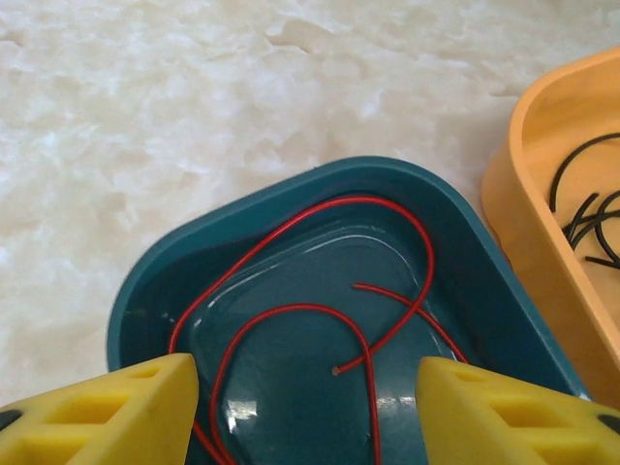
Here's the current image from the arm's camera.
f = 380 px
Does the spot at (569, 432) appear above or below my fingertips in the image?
below
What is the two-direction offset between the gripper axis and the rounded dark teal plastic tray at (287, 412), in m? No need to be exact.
left: 0.01 m, down: 0.10 m
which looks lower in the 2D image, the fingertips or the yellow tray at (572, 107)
the fingertips
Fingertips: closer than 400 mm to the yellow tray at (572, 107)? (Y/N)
Y
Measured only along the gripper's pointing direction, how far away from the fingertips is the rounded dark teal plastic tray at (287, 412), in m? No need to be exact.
~0.07 m
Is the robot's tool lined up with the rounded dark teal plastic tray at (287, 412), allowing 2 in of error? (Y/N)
N
